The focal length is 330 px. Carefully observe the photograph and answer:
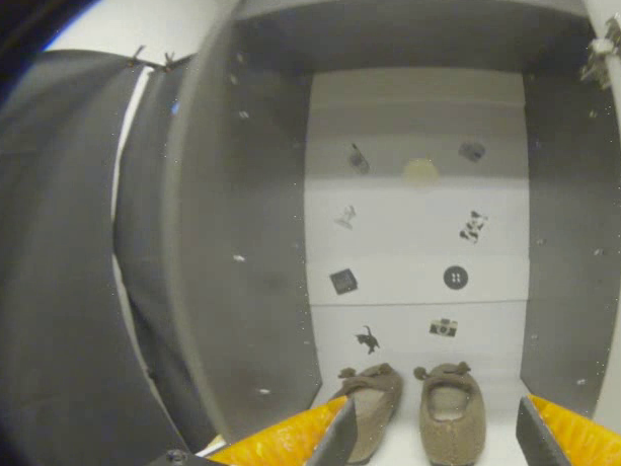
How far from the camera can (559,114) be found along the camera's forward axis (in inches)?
12.20

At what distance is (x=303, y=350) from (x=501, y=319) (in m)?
0.318

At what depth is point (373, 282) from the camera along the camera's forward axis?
1.651 feet

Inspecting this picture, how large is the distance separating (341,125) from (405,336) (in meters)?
0.412

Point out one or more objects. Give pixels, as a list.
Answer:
- shoe cabinet (253, 293)

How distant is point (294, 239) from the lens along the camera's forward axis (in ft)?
1.612

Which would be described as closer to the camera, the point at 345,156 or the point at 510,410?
the point at 510,410

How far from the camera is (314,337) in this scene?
526mm

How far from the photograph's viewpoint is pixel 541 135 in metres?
0.378

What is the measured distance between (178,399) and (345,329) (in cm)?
74.5

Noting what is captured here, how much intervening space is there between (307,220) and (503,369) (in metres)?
0.431

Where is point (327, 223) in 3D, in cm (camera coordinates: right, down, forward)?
(2.7, -1.7, 52.8)

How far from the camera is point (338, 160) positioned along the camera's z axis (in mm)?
530

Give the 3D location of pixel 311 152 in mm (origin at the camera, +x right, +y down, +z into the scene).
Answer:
(-6, -152, 544)

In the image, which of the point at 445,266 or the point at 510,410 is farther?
the point at 445,266

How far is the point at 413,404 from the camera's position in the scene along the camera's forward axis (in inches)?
15.45

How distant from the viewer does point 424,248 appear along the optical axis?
483mm

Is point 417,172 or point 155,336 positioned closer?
point 417,172
